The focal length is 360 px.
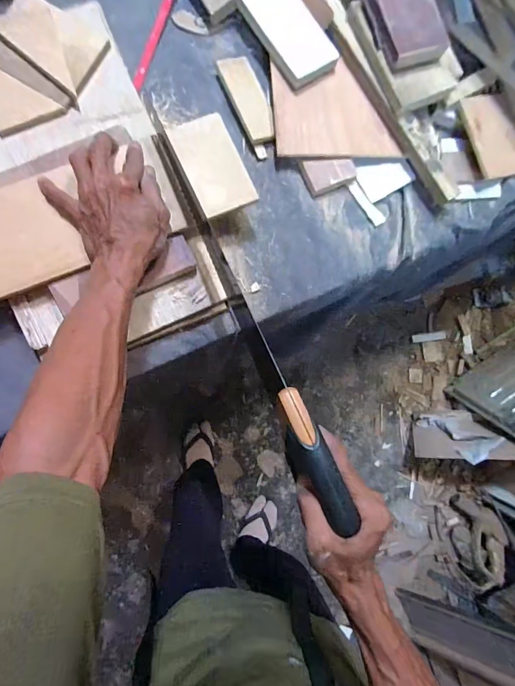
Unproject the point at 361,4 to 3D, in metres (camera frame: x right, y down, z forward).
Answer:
(0.126, -0.415, 0.502)

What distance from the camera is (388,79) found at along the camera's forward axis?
0.496 meters

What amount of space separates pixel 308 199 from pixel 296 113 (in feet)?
0.349

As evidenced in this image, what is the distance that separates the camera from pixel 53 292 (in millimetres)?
408

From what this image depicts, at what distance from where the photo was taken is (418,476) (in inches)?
49.35

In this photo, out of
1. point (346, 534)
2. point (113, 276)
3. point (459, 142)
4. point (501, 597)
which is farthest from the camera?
point (501, 597)

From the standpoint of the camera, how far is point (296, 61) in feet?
1.654

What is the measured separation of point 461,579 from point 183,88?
1.540 m

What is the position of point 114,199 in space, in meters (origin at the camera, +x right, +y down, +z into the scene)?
(-0.144, -0.140, 0.368)

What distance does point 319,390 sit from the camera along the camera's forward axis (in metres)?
1.250

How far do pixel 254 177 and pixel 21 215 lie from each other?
28.9 cm

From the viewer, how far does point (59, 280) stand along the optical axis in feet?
1.338

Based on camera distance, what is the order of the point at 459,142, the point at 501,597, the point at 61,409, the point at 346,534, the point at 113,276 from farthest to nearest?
1. the point at 501,597
2. the point at 459,142
3. the point at 113,276
4. the point at 346,534
5. the point at 61,409

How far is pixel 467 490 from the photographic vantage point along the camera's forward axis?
48.79 inches

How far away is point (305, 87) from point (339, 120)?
6.1cm

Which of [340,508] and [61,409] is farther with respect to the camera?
[340,508]

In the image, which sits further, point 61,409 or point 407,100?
point 407,100

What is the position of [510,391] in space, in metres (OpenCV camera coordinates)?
(0.795, 0.162, 1.184)

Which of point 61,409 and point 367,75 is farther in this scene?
point 367,75

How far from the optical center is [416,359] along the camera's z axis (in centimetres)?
131.7

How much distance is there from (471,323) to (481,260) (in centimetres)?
22.5

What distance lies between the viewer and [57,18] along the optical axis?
46.2 centimetres

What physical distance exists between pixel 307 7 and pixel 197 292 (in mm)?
392
